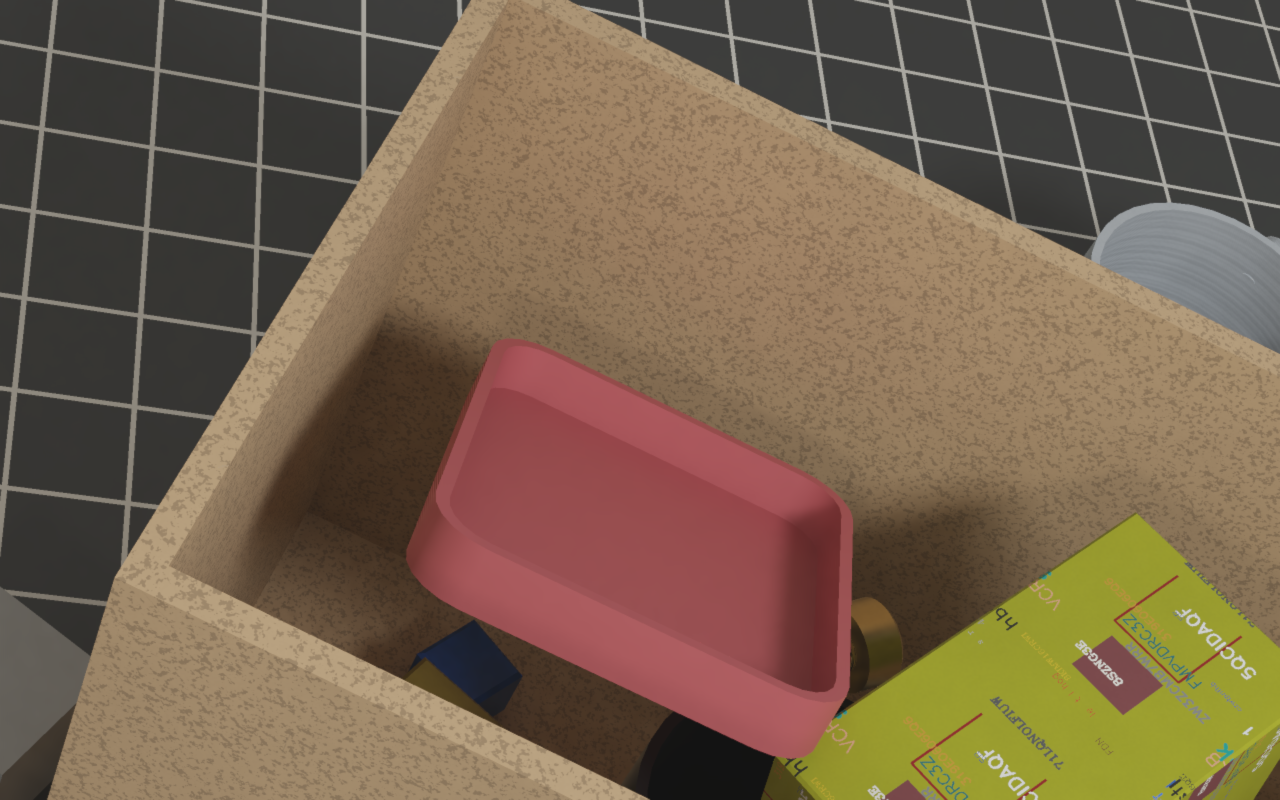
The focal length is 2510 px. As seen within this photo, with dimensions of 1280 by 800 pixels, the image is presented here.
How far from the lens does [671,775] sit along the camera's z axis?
0.659m

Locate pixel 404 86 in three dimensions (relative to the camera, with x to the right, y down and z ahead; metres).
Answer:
(-0.082, -0.109, 0.873)

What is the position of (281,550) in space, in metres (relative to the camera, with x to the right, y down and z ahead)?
(-0.103, 0.043, 0.723)

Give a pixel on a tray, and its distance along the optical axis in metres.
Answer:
(643,548), 0.577 metres

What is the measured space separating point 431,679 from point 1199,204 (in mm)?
424

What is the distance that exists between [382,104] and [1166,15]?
1.179 feet

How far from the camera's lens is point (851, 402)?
645 mm

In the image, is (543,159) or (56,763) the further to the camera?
(56,763)

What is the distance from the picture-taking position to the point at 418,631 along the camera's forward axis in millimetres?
736

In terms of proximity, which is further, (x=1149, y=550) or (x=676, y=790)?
(x=676, y=790)

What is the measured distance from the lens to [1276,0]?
107.4 cm

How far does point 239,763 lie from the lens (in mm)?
489

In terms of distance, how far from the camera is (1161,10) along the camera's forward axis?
3.421 feet

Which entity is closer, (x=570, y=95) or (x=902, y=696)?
(x=902, y=696)

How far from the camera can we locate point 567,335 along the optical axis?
661 millimetres

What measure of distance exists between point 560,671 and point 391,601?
0.054 metres

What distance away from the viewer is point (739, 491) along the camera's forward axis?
62.5 centimetres

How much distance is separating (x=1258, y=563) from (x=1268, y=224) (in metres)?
0.370
